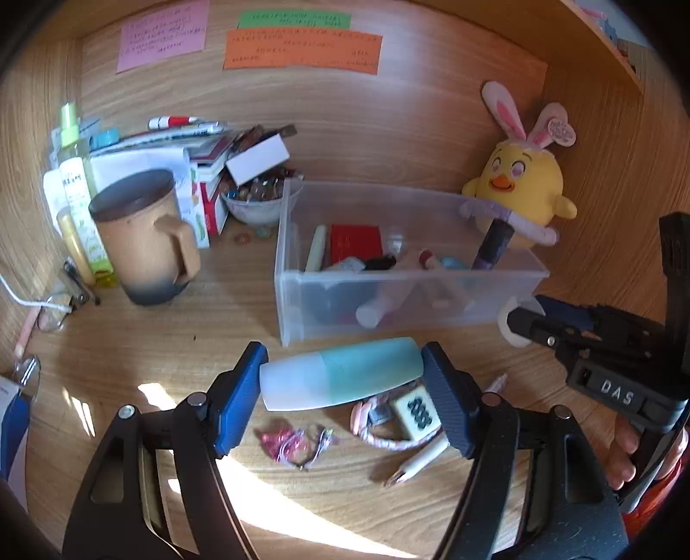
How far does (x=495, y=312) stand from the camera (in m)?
0.24

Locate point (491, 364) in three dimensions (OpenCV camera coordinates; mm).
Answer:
(139, 82, 215)

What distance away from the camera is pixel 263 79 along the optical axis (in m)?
0.27

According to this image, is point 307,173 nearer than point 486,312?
No

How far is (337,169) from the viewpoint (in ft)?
1.24

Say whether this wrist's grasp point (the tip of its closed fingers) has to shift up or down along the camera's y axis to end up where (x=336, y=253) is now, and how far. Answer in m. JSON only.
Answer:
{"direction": "up", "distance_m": 0.061}

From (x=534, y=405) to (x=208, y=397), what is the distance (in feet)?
0.85

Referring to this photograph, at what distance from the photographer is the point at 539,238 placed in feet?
0.94

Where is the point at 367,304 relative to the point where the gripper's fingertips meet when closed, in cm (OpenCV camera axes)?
(1.7, -1.6, 6.6)

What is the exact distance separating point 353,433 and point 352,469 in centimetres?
2.7

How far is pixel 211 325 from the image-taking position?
21.5 cm

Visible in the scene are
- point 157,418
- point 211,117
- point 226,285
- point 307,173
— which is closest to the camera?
point 157,418

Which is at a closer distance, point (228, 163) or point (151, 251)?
point (151, 251)

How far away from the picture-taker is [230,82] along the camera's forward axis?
258 mm

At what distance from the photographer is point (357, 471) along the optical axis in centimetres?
14.1

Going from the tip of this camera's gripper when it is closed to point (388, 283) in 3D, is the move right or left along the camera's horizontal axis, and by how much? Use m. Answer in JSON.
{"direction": "right", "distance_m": 0.030}

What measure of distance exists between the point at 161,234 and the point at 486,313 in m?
0.31

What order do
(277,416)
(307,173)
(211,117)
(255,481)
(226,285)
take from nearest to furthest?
1. (255,481)
2. (277,416)
3. (226,285)
4. (211,117)
5. (307,173)

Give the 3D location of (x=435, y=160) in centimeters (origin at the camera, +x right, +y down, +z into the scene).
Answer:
(15.0, -19.7, 39.1)

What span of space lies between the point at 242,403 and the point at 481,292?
0.21 m

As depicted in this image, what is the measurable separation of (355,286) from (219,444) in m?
0.13

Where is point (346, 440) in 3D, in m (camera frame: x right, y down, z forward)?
(0.001, 0.111, 0.159)

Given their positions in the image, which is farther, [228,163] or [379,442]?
[228,163]

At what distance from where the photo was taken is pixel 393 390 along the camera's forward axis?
180 mm

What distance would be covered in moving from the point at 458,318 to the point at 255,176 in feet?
0.90

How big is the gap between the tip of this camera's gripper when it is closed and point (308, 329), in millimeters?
86

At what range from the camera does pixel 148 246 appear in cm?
17.6
